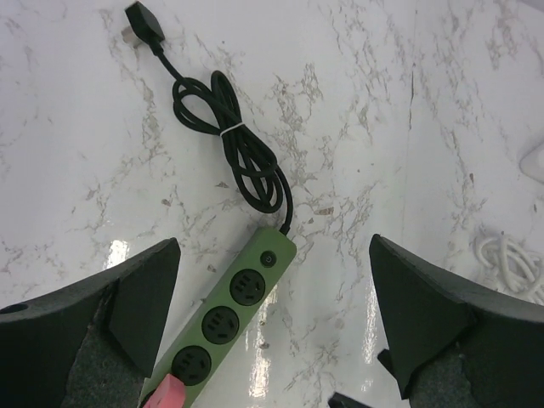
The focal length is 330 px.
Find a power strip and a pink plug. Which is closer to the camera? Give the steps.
Power strip: pixel (195, 354), depth ≈ 31.6 cm
Pink plug: pixel (168, 395), depth ≈ 27.5 cm
Depths: 27.5 < 31.6
Closer: pink plug
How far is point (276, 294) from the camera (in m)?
0.377
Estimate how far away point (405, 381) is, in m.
0.109
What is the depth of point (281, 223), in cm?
38.7
